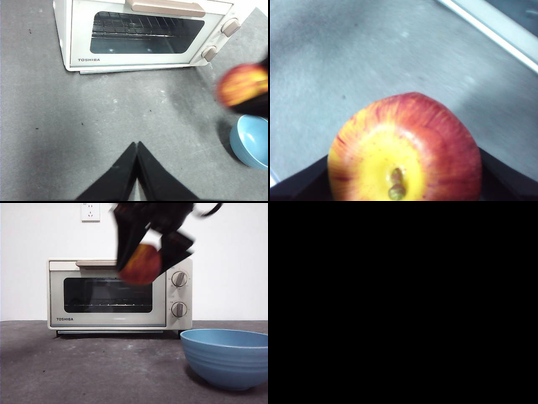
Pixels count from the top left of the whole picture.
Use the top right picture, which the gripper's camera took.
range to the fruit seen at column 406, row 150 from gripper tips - 5.0 cm.
